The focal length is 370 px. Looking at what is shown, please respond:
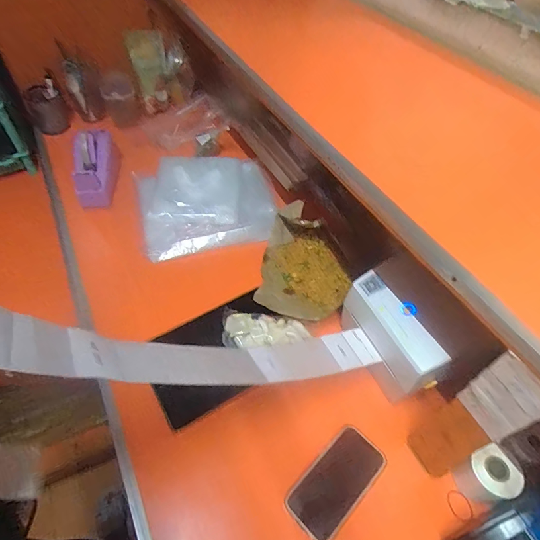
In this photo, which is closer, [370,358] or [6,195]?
[370,358]

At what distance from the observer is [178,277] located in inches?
36.96

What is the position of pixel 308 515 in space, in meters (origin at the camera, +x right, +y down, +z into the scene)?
(0.052, 0.330, 0.499)

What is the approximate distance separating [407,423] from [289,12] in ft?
3.925

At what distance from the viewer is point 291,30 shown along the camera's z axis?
4.094ft

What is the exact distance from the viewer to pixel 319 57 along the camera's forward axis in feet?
4.659

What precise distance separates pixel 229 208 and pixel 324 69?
0.979 m

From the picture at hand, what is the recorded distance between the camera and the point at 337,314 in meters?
0.665

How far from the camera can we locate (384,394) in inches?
23.44

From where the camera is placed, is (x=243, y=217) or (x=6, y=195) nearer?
(x=243, y=217)

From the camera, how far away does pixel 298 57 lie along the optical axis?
1425 millimetres

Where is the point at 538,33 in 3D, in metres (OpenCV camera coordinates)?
(0.427, -0.377, 0.589)

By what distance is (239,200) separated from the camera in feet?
2.803

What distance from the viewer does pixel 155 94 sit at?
108.1 cm

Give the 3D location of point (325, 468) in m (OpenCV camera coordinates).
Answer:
(0.079, 0.285, 0.529)

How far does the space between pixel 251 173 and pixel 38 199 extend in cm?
65.3

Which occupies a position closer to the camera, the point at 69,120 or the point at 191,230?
the point at 191,230

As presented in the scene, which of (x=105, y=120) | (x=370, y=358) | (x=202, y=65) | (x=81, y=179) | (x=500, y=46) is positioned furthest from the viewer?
(x=105, y=120)

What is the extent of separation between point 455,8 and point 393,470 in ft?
2.744

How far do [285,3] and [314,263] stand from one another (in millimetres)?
861

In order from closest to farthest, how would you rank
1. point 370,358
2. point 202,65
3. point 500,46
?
point 370,358 < point 500,46 < point 202,65

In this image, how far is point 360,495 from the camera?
510 millimetres

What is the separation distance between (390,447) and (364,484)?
0.080 m
